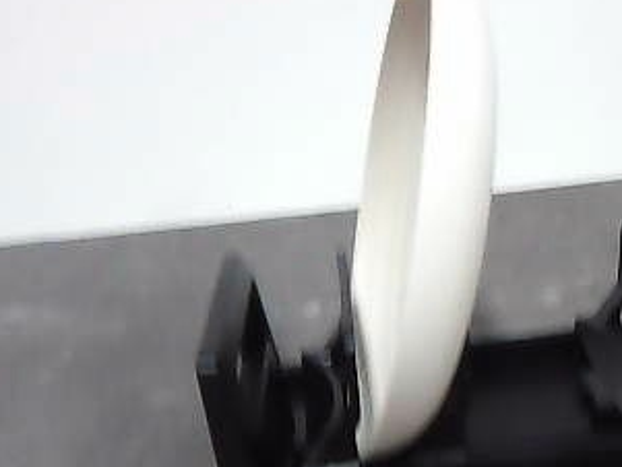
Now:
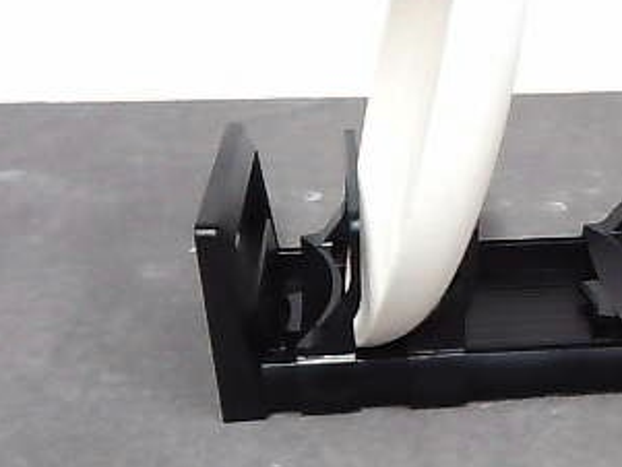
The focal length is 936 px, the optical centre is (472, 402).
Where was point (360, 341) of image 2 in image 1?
[363, 452]
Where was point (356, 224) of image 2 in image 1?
[352, 337]
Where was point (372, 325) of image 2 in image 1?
[375, 435]
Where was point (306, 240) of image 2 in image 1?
[306, 356]
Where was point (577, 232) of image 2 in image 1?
[570, 327]
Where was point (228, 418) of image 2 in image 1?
out of view
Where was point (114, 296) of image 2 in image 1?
[125, 425]
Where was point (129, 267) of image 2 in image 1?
[138, 395]
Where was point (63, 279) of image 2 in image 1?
[74, 413]
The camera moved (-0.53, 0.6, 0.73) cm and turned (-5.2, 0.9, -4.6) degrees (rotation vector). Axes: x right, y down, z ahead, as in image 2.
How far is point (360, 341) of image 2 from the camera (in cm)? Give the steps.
In image 1: (363, 452)
Lens distortion: small
Without the rotation = (363, 452) rotated by (5.2, -0.9, 4.6) degrees = (348, 358)
Parallax in y = 358 - 341 = 17 px
Pixels from centre = 358 - 402 = -44 px
Depth = (focal length · move down - pixels from centre · move ahead) / parallax = (936 · 0.6 - (-44) · 0.73) / 17 = (561.6 - (-32.12)) / 17 = 593.72 / 17 = 34.9 cm
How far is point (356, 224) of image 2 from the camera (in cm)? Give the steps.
In image 1: (352, 337)
Lens distortion: small
Without the rotation = (352, 337) rotated by (5.2, -0.9, 4.6) degrees = (345, 241)
Parallax in y = 241 - 224 = 17 px
Pixels from centre = 241 - 402 = -161 px
Depth = (focal length · move down - pixels from centre · move ahead) / parallax = (936 · 0.6 - (-161) · 0.73) / 17 = (561.6 - (-117.53)) / 17 = 679.13 / 17 = 39.9 cm
